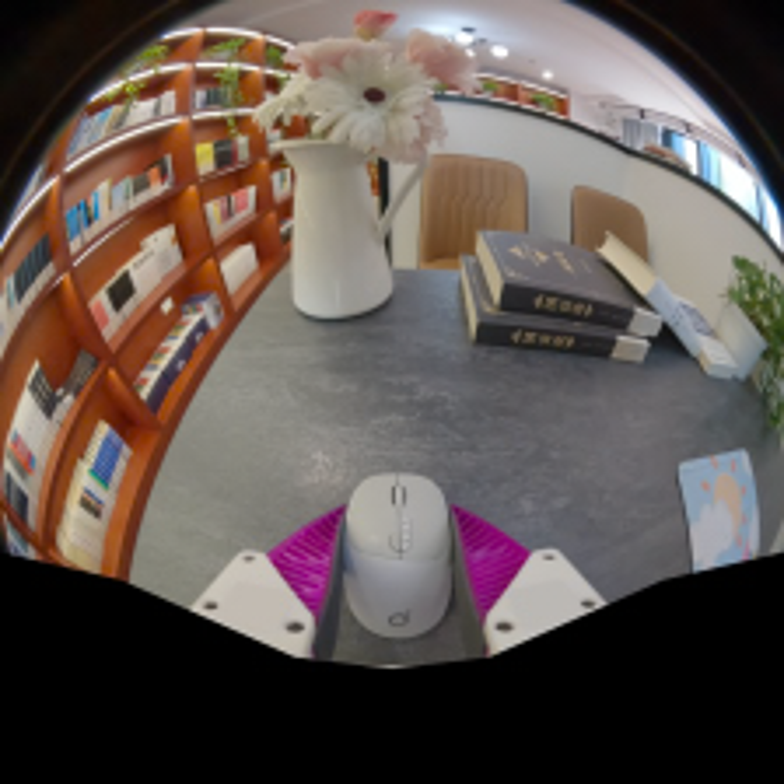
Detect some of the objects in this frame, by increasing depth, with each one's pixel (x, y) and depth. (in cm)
black hardcover book: [523, 271], 28.9 cm
black hardcover book: [495, 327], 28.9 cm
white ceramic pitcher: [341, 267], 30.4 cm
tan leather chair: [593, 215], 69.7 cm
tan leather chair: [460, 194], 94.3 cm

